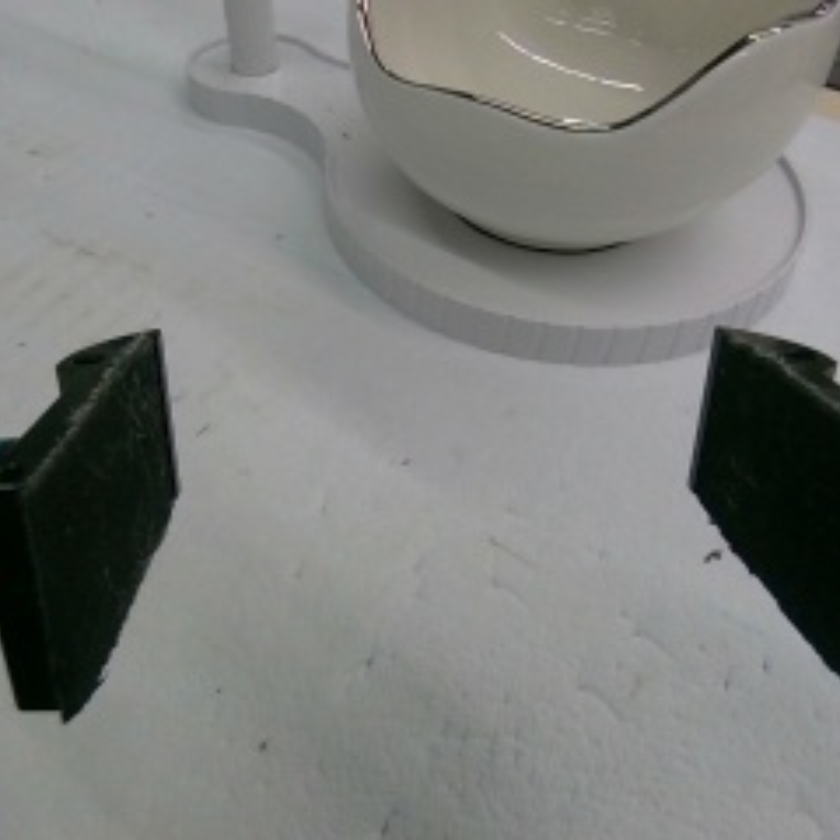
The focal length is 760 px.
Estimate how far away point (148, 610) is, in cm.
17.5
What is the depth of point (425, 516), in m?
0.19
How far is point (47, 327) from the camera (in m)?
0.24
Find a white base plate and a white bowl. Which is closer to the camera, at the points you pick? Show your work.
White base plate: at (624, 306), depth ≈ 22.5 cm
White bowl: at (547, 127), depth ≈ 18.1 cm
Depths: 18.1 < 22.5
Closer to the camera: white bowl
